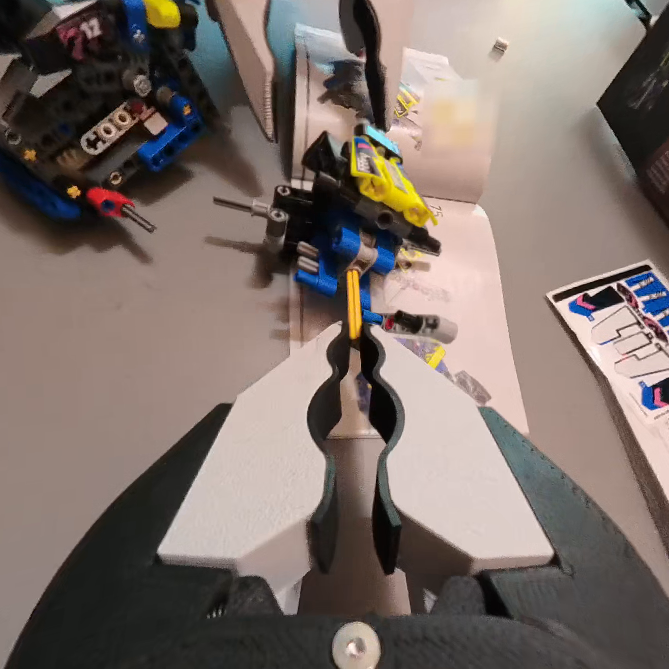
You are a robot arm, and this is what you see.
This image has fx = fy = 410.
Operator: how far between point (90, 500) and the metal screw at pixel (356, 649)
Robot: 123 millimeters
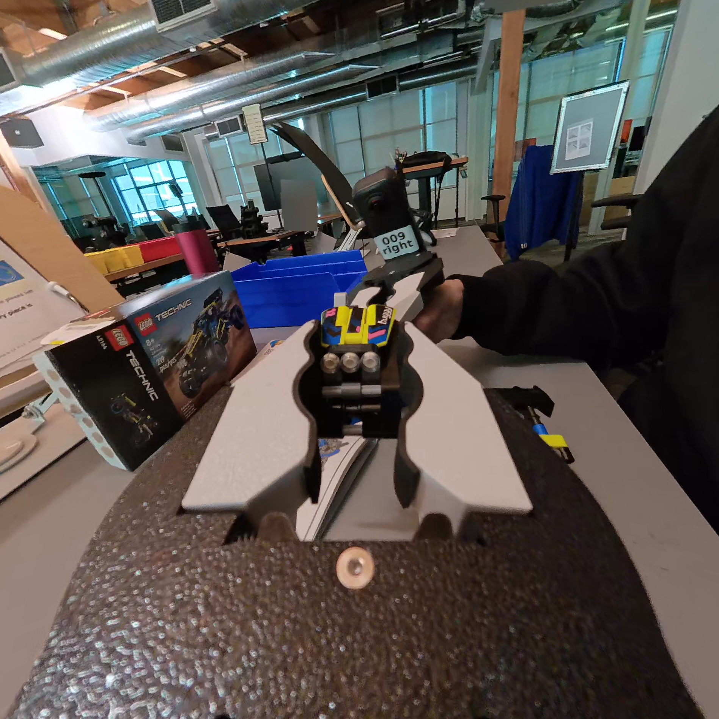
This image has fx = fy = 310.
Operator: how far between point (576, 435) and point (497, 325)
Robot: 144 millimeters
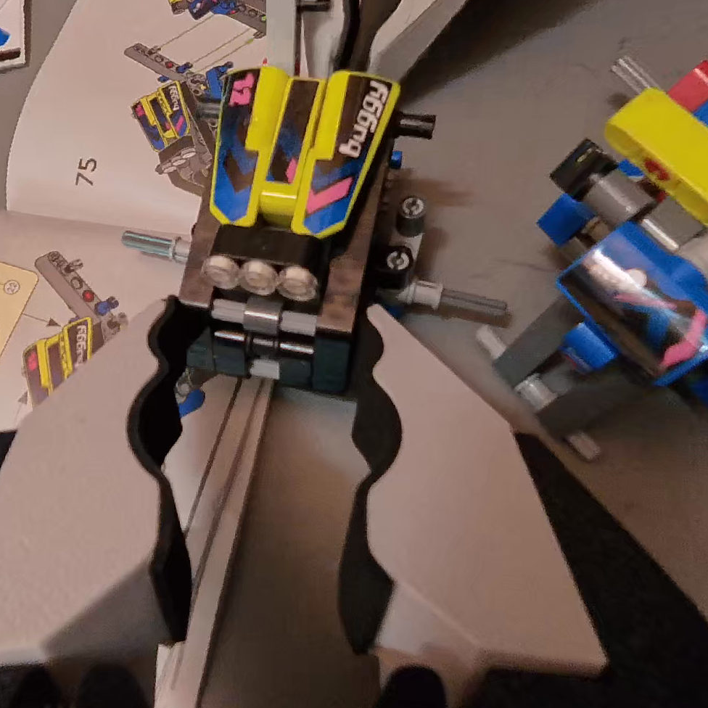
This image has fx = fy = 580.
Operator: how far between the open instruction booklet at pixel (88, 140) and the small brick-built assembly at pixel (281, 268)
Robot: 107 millimeters
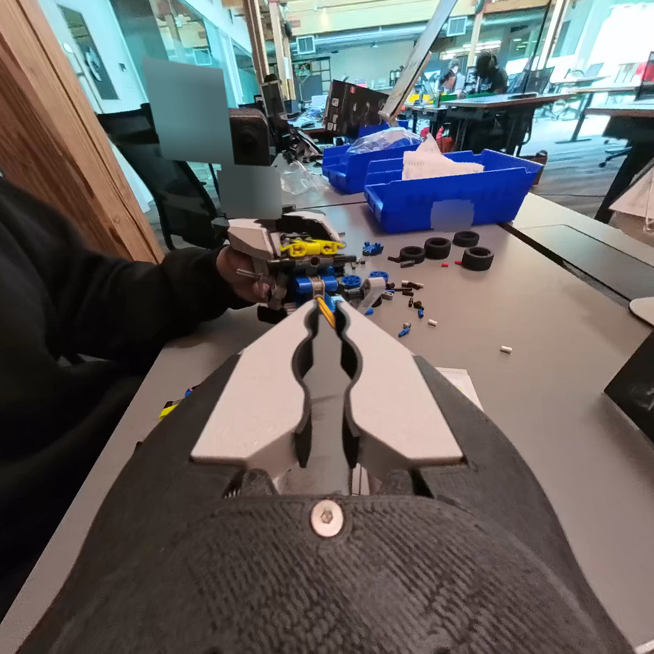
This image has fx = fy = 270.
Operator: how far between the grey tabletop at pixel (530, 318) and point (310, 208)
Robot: 603 millimeters
